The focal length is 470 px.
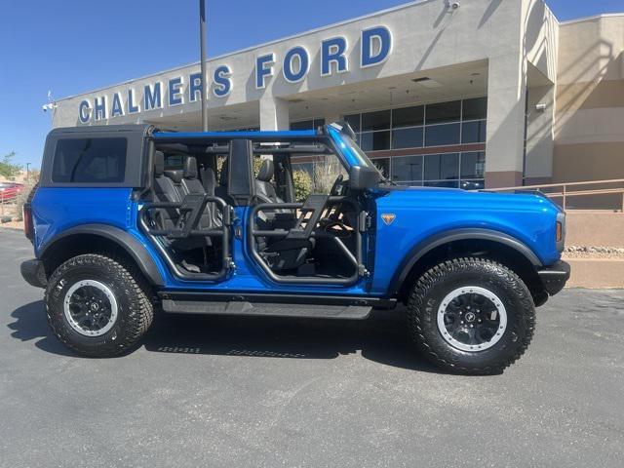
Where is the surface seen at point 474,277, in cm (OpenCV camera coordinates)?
(133, 35, 384)

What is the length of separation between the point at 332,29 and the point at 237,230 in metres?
14.9

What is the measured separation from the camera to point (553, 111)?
55.0 ft

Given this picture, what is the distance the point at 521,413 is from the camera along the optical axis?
3.25 metres

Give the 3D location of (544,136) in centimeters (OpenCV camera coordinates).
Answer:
(829, -346, 1677)

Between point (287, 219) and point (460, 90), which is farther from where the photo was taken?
point (460, 90)

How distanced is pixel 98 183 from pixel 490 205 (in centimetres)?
350

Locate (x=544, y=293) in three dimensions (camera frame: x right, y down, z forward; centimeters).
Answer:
(214, 55, 433)

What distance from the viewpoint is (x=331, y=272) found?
4559mm

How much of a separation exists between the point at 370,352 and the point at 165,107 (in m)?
21.9

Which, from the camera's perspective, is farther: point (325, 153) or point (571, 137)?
point (571, 137)

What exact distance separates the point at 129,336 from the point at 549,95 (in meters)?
17.1

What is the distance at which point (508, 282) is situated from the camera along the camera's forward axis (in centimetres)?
379

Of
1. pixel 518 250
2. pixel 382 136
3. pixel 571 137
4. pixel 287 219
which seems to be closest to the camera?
pixel 518 250

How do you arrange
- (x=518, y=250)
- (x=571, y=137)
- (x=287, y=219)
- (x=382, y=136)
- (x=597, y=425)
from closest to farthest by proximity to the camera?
(x=597, y=425)
(x=518, y=250)
(x=287, y=219)
(x=571, y=137)
(x=382, y=136)

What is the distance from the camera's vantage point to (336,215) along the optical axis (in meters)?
4.51

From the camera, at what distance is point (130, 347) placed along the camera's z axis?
438cm

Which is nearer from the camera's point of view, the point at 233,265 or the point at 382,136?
the point at 233,265

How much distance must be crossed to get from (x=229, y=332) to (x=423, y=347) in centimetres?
213

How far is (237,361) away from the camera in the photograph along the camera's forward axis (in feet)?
13.9

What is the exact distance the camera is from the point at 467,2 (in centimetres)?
1412

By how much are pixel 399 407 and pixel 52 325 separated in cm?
323

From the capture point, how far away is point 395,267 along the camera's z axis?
13.0 feet
